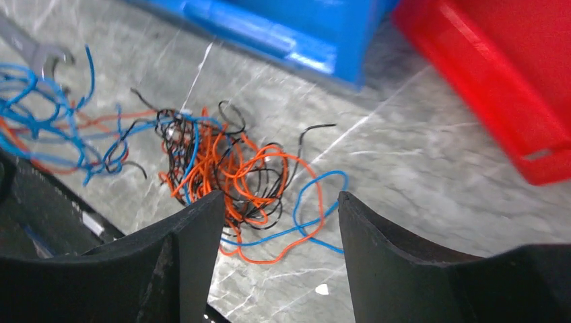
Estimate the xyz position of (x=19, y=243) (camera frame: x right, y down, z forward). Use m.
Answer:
(-0.290, 0.089, 0.308)

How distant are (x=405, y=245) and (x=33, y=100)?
38.0cm

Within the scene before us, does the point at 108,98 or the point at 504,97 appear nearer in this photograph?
the point at 504,97

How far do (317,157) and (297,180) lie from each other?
0.02m

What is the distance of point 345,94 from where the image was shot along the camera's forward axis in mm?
202

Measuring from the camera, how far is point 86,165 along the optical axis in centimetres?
28.1

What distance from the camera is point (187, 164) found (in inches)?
8.86

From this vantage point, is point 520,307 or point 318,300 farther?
point 318,300

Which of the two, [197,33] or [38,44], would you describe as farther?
[38,44]

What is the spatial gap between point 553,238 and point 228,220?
0.21 metres

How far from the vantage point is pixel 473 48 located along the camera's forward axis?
14.0 centimetres

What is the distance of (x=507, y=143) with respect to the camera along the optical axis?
150 millimetres

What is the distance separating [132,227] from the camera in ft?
0.87

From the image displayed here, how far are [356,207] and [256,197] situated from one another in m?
0.12

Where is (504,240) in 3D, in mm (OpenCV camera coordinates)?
(131, 49, 178)

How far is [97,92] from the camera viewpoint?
272 millimetres

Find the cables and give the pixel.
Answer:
(232, 168)

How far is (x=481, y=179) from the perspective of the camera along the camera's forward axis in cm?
18.0
